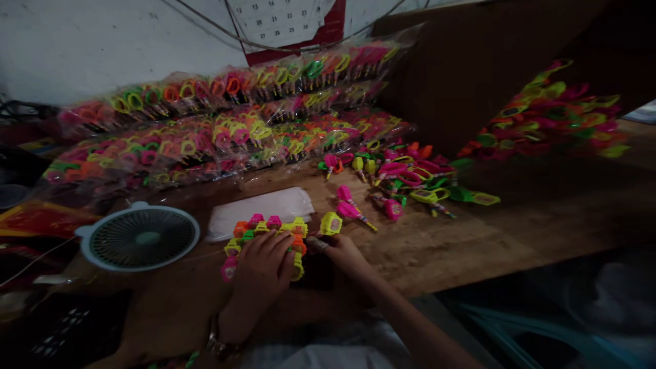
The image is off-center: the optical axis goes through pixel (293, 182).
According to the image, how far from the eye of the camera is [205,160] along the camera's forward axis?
50.9 cm

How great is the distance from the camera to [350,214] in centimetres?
40.1

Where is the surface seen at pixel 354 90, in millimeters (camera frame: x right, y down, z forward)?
(217, -431, 564)

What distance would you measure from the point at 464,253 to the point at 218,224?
561 millimetres

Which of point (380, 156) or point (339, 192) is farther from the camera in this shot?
point (380, 156)

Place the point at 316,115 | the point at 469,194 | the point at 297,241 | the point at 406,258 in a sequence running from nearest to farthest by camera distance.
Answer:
the point at 297,241, the point at 406,258, the point at 469,194, the point at 316,115

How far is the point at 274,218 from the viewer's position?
0.317 m

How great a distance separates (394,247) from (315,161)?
39.7 cm

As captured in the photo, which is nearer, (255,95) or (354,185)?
(354,185)

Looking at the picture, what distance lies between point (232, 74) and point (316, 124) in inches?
12.81

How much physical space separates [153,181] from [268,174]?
36.3 cm

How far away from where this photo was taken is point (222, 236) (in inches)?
16.19

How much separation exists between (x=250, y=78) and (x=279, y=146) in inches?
10.94

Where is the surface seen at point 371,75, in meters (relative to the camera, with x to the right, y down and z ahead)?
(0.275, -0.497, 0.559)

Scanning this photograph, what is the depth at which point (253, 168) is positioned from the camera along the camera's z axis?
0.604 metres

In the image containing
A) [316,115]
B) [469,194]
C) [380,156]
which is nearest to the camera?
[469,194]

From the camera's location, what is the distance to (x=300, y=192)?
468mm

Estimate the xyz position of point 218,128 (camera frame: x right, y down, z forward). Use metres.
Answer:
(-0.199, -0.188, 0.426)

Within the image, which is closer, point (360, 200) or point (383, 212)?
point (383, 212)

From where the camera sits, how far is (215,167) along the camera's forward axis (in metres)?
0.518

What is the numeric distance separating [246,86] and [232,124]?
19.7cm

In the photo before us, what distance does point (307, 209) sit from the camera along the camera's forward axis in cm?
42.4

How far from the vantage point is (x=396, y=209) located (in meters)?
0.367
